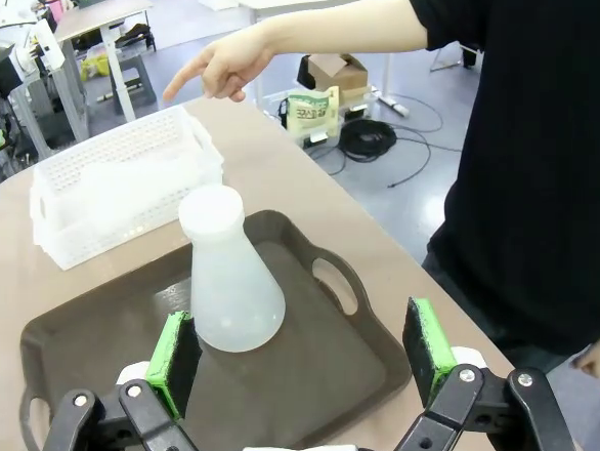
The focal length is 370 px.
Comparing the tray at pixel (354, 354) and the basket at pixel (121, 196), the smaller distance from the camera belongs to the tray.
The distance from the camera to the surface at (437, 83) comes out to 8.7 ft.
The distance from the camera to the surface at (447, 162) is 6.4 ft.
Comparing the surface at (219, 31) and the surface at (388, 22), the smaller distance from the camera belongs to the surface at (388, 22).
